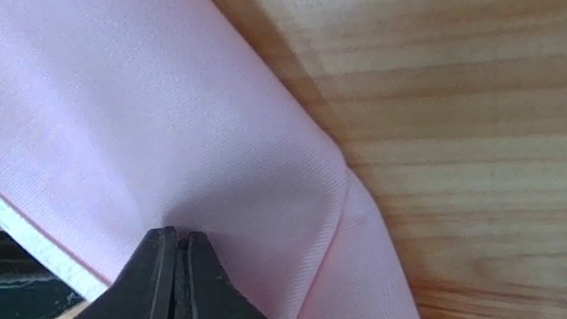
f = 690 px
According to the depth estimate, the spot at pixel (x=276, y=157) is 13 cm from the camera.
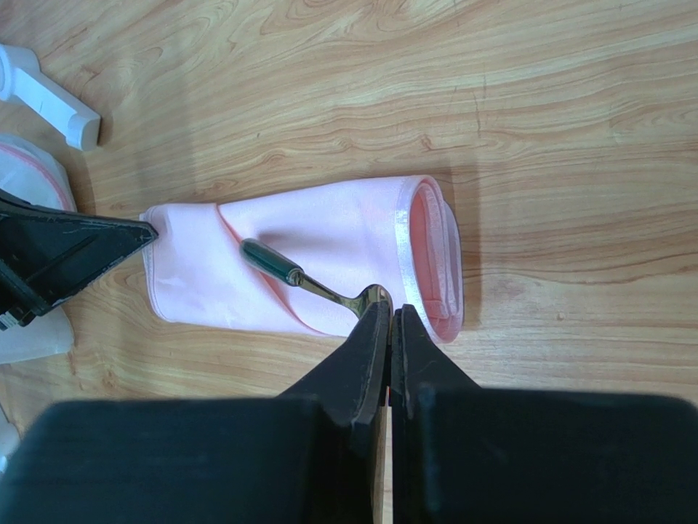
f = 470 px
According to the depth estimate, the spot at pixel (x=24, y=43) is 54 cm from the camera.
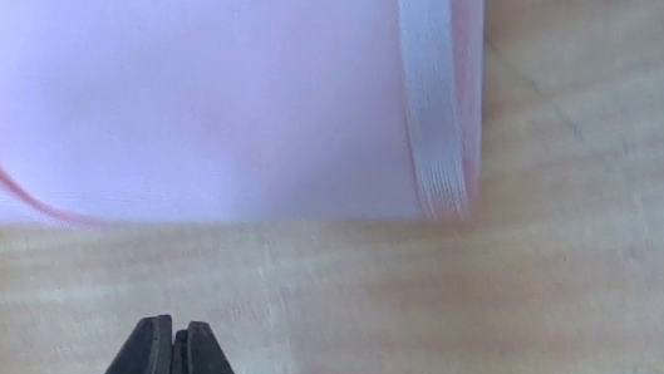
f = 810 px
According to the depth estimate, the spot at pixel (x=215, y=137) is 17 cm from the camera.
